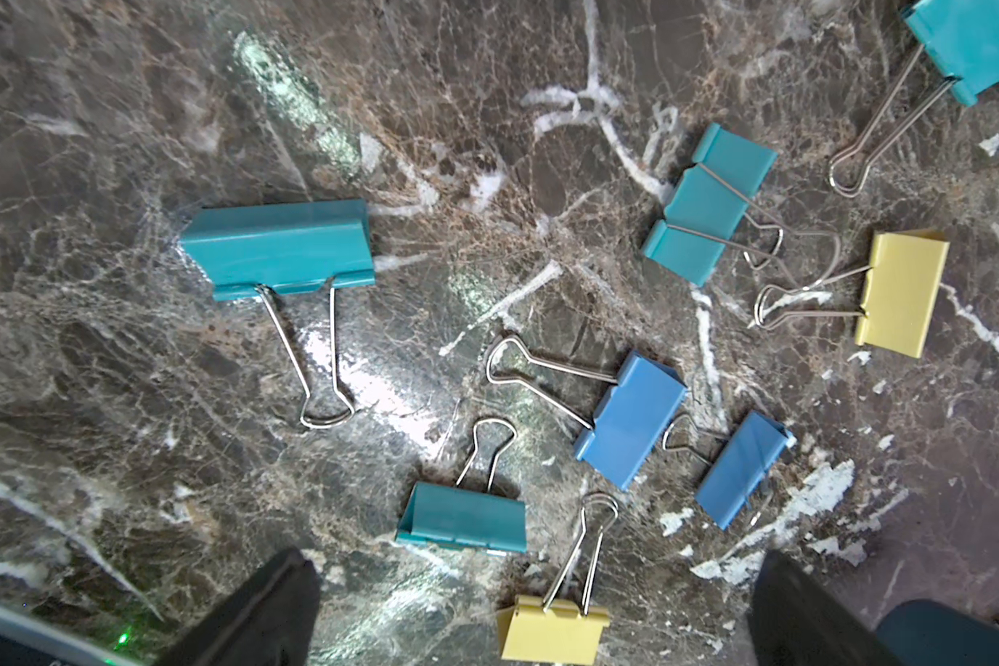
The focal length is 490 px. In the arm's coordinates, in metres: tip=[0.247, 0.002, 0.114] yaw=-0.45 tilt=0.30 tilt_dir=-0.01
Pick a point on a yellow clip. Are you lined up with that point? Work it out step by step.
Yellow clip: at (548, 631)
Spot straight below the gripper: (458, 345)
Error right in the image ≈ 0.034 m
Error up in the image ≈ -0.137 m
Image right, in the arm's axes = (cos(yaw), sin(yaw)) = (cos(-0.45), sin(-0.45)) = (0.900, -0.435)
Image up, in the arm's axes = (-sin(yaw), cos(yaw)) = (0.435, 0.900)
Move = error right * image right + error up * image up = 0.034 * (0.900, -0.435) + (-0.137) * (0.435, 0.900) = (-0.029, -0.138) m
Goal = tip + move = (0.247, 0.002) + (-0.029, -0.138) = (0.218, -0.136) m
Distance to move = sqrt((-0.029)^2 + (-0.138)^2) = 0.141 m
Lined up (within 0.02 m)? 0.141 >= 0.02, so no
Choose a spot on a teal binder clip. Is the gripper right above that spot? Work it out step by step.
Teal binder clip: at (964, 19)
Spot straight below the gripper: (458, 345)
Error right in the image ≈ 0.186 m
Error up in the image ≈ 0.109 m
Image right, in the arm's axes = (cos(yaw), sin(yaw)) = (cos(-0.45), sin(-0.45)) = (0.900, -0.435)
Image up, in the arm's axes = (-sin(yaw), cos(yaw)) = (0.435, 0.900)
Move = error right * image right + error up * image up = 0.186 * (0.900, -0.435) + 0.109 * (0.435, 0.900) = (0.215, 0.017) m
Goal = tip + move = (0.247, 0.002) + (0.215, 0.017) = (0.462, 0.019) m
Distance to move = sqrt(0.215^2 + 0.017^2) = 0.216 m
Lined up (within 0.02 m)? 0.216 >= 0.02, so no
